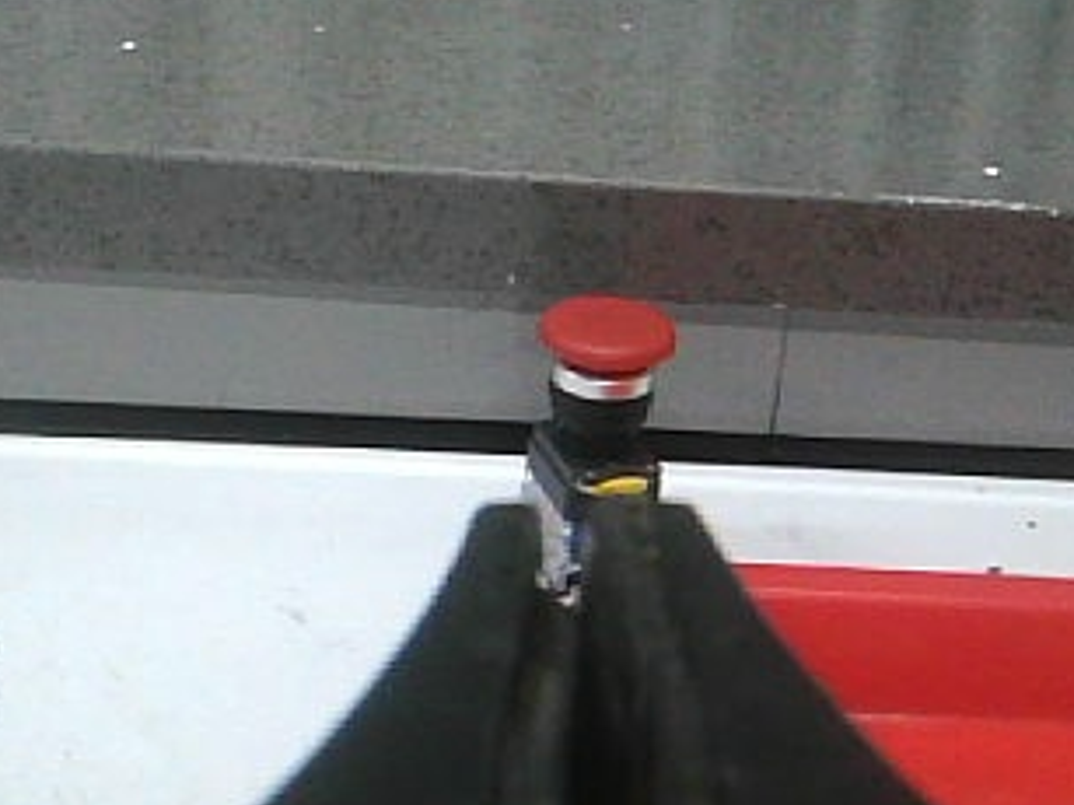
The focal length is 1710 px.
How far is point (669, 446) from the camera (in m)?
0.566
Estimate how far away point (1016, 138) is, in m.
0.590
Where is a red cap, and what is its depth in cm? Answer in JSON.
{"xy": [596, 330], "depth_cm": 46.3}
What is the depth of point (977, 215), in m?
0.525
